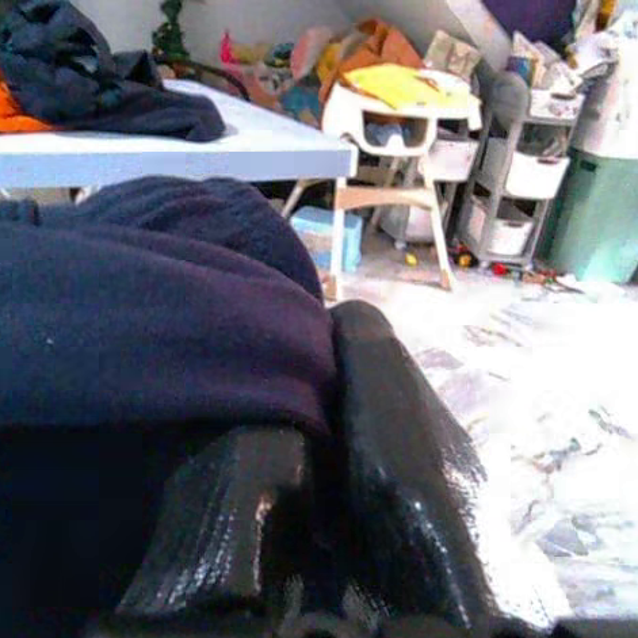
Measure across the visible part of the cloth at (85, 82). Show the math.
True span ~ 22.6 cm
Endpoints: (3, 29), (168, 136)
Apparent span = sqrt((168 - 3)**2 + (136 - 29)**2) = 197 px
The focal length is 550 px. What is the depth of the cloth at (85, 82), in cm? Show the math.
Depth = focal length * true span / apparent span = 550 * 22.6 / 197 = 63.1 cm
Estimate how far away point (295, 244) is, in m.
0.10
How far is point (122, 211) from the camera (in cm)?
9.5
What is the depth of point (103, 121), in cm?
66.5
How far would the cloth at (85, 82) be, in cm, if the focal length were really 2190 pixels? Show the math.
Depth = focal length * true span / apparent span = 2190 * 22.6 / 197 = 251.2 cm
